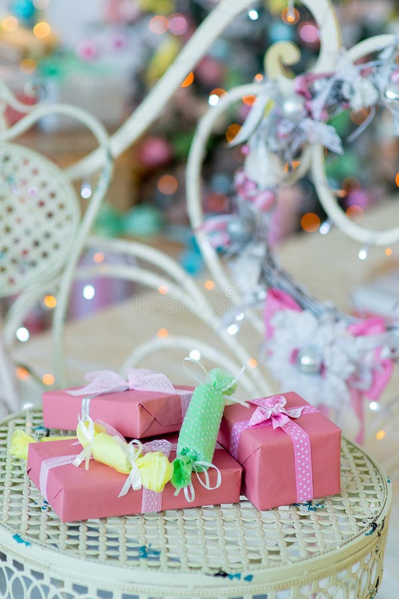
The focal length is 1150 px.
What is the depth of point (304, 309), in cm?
149.7
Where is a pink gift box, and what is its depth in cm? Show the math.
Position in the image: (108, 484)
Edge pixels: (30, 478), (238, 490)
Size in pixels = sqrt((238 - 30)^2 + (490 - 478)^2) = 208 px
True size ≈ 19.8 cm
Depth = focal length * true size / size in pixels = 1150 * 19.8 / 208 = 109.5 cm
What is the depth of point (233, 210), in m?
1.560
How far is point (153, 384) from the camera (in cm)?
122.5
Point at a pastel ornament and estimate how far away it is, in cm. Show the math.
Position in the image: (201, 429)
Edge pixels: (176, 493), (221, 368)
Size in pixels = sqrt((221 - 176)^2 + (493 - 368)^2) = 133 px
True size ≈ 13.1 cm
Depth = focal length * true size / size in pixels = 1150 * 13.1 / 133 = 113.3 cm
